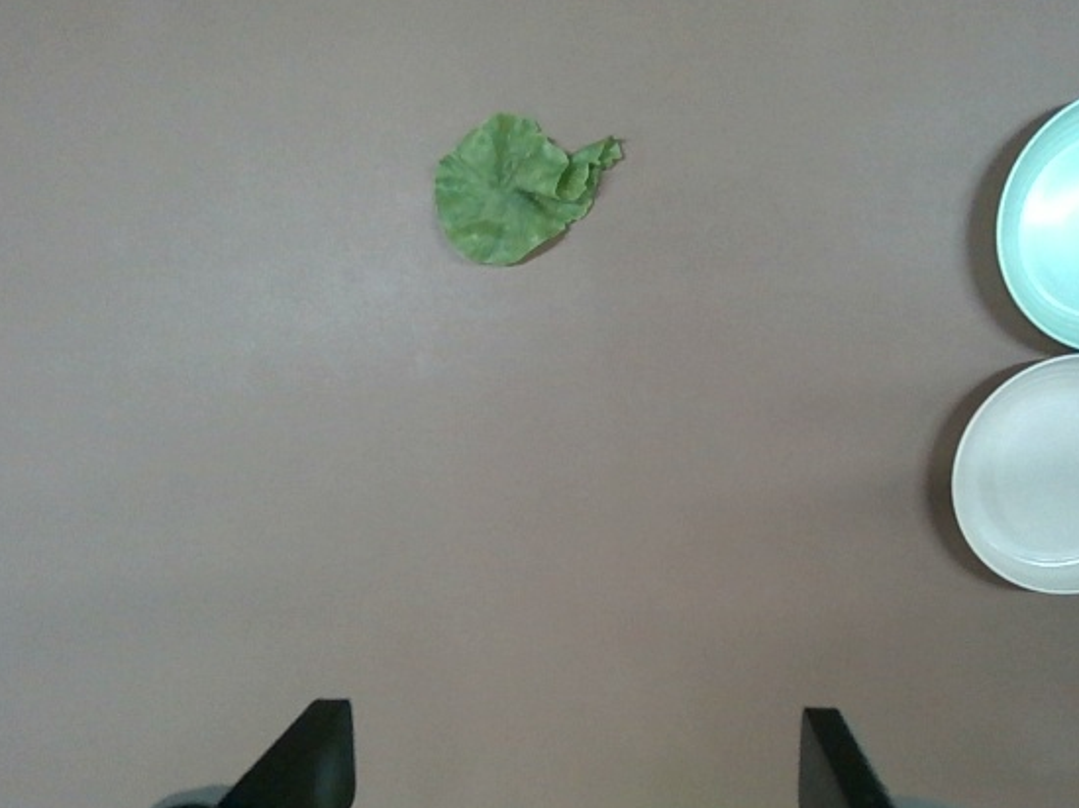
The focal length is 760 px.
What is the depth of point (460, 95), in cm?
58.8
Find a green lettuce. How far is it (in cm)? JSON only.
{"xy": [513, 189], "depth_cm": 59.2}
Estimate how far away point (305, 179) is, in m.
0.60
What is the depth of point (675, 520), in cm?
64.6
